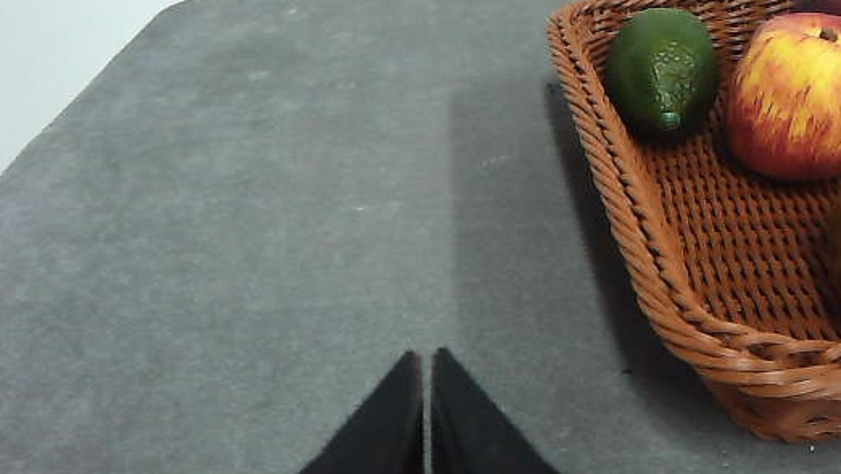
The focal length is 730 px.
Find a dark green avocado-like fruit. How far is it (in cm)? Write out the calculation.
Position in the image: (664, 68)
Edges: (661, 8), (661, 141)
Size in the image = 141 - 8 = 133 px
True size ≈ 7.0 cm
Distance = focal length · true size / size in the image = 730 · 7.0 / 133 = 38.4 cm
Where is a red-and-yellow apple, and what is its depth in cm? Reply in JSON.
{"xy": [814, 94], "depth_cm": 29.9}
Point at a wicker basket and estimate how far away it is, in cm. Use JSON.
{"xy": [674, 274], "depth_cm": 21.7}
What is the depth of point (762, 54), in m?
0.312
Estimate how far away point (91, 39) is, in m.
0.730
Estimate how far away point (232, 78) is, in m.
0.532
